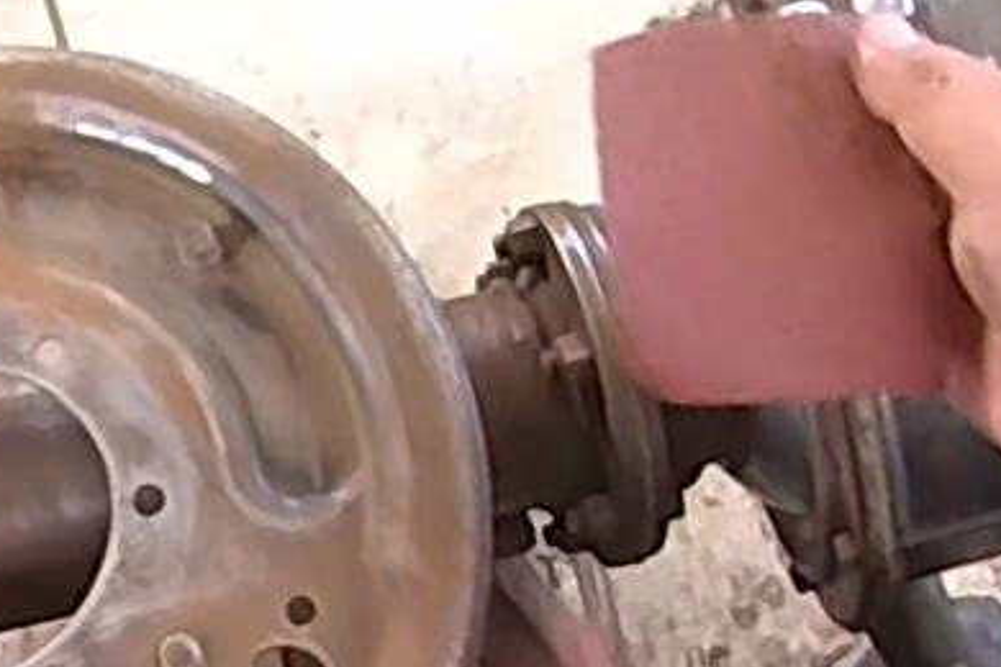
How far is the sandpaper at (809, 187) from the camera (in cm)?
40.8
